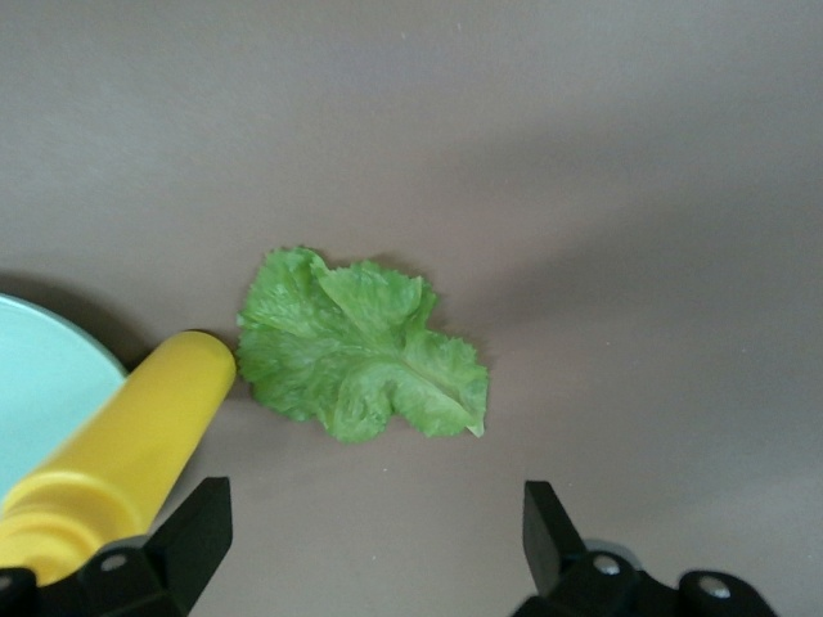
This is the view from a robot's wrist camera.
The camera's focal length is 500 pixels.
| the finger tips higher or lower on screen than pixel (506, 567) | higher |
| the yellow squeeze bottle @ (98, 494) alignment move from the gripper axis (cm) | left by 9.8, down by 0.4 |
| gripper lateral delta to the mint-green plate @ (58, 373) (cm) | left by 20.1 |
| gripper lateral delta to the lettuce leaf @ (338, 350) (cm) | left by 3.3 |
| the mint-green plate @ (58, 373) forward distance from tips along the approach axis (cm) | 13.4 |
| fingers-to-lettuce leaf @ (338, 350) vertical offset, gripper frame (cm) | up by 2.0 |
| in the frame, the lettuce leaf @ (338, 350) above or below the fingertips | above |
